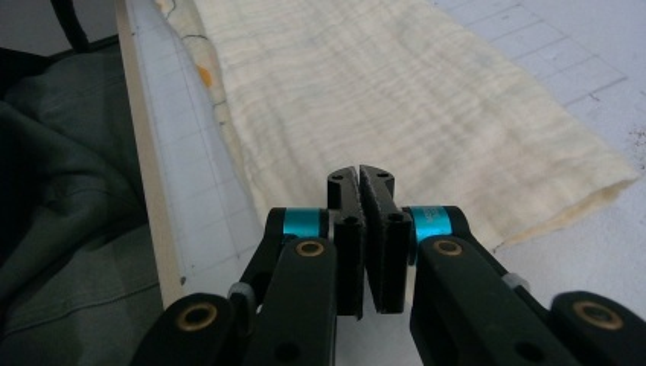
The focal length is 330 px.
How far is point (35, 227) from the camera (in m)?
0.252
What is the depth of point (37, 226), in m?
0.254
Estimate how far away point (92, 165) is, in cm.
30.4
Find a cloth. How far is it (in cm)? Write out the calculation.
Pixel: (396, 92)
Opposite edges: (226, 94), (605, 144)
Size in pixels = √((605 - 226)² + (144 - 94)²) = 382 px
Physical size ≈ 19.4 cm
Depth = focal length × physical size / size in pixels = 330 × 19.4 / 382 = 16.8 cm
